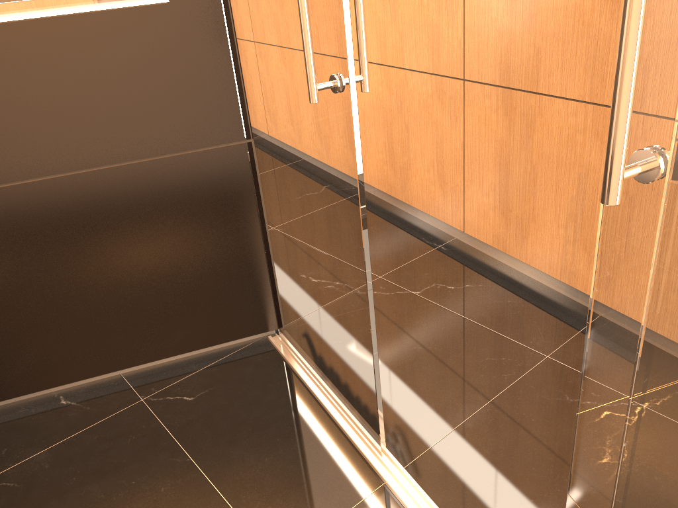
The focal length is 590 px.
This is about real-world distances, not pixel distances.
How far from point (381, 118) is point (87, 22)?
6.71 feet

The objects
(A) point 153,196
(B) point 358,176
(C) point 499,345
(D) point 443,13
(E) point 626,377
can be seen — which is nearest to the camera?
(E) point 626,377

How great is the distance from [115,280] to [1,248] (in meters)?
0.41

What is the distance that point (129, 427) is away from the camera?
2261mm

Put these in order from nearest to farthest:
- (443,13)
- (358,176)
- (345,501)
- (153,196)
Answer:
(358,176)
(345,501)
(153,196)
(443,13)

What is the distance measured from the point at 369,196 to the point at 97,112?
234 centimetres

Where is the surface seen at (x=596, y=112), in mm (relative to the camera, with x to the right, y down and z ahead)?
(994, -547, 2263)

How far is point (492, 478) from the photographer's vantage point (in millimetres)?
1884

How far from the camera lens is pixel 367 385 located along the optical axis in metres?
1.91

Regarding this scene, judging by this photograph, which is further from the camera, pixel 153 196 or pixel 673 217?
pixel 153 196

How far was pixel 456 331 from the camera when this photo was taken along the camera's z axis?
2612 millimetres

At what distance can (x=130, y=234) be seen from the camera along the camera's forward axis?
7.48ft

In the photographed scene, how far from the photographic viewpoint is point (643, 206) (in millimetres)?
808

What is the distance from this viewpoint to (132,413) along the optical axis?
7.65 feet

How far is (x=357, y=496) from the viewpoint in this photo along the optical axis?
1.87 metres

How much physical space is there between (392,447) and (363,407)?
0.19 m

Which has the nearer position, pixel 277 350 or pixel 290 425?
pixel 290 425

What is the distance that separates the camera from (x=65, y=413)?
238cm

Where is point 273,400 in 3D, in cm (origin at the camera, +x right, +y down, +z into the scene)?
(-26, 58, 232)

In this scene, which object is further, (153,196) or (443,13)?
(443,13)

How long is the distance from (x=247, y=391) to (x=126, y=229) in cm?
80

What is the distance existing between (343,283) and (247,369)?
0.90 metres

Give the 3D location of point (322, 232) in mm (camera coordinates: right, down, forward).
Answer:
(-51, -68, 1852)
